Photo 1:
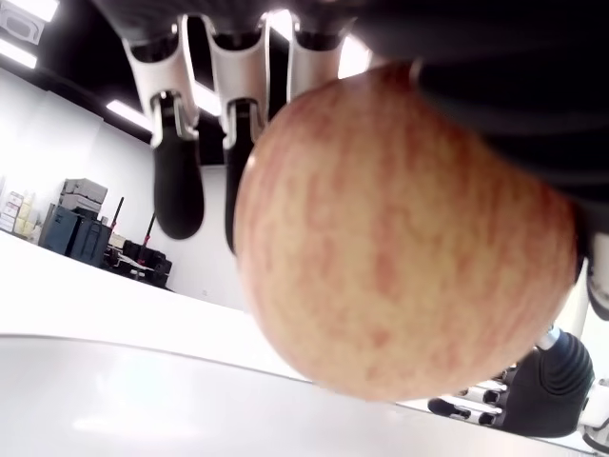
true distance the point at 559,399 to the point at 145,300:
0.543 m.
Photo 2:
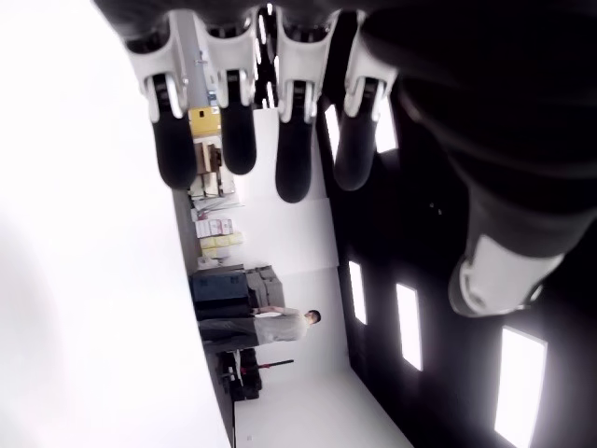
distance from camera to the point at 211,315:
5.862 m.
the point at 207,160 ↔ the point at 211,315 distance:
3.175 m.
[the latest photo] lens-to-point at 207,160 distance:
7.458 m.
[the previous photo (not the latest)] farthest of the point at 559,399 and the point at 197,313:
The point at 197,313.
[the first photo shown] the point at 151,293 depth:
0.627 m.
